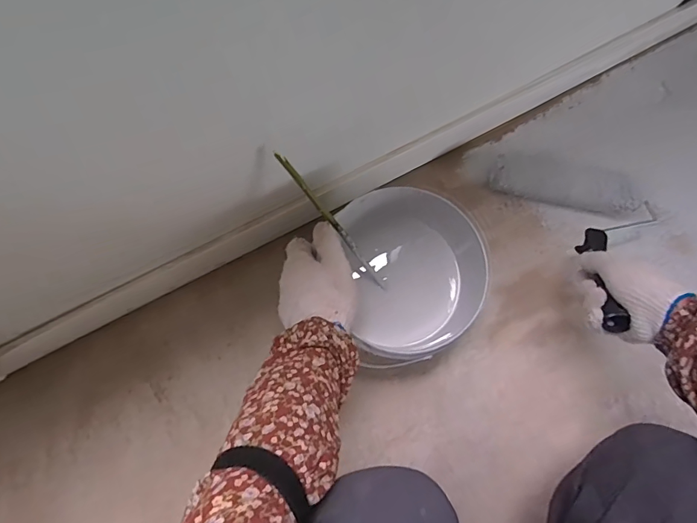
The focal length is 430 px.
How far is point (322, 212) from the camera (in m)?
0.51
